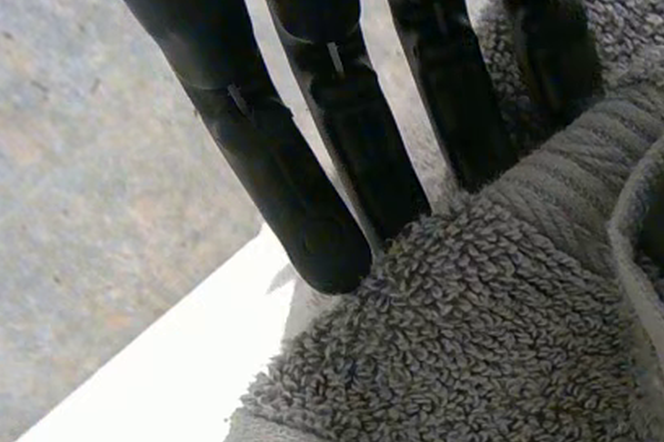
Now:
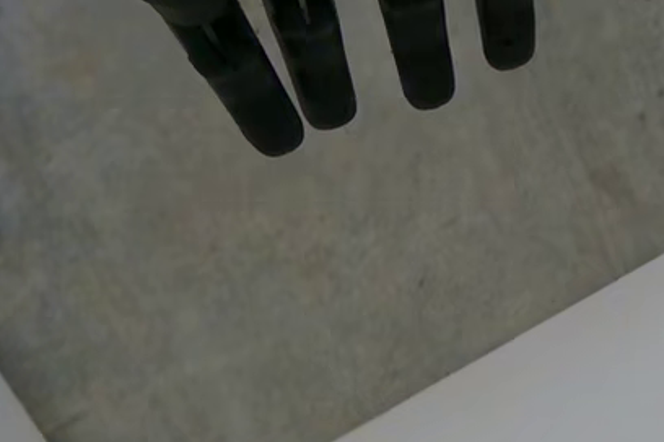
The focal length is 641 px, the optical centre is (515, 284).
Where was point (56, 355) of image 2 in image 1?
out of view
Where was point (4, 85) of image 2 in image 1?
out of view
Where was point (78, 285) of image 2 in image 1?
out of view
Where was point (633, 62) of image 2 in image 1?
out of view
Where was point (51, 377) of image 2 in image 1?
out of view
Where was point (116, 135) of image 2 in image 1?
out of view
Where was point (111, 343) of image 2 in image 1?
out of view
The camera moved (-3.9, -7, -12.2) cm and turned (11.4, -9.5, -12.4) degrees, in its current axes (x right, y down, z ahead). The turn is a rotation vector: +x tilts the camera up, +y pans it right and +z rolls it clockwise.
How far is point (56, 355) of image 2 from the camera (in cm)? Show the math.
Match in image 1: out of view, so can't triangulate
Depth: about 55.9 cm
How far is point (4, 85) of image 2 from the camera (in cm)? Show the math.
Match in image 1: out of view, so can't triangulate
Depth: about 53.0 cm
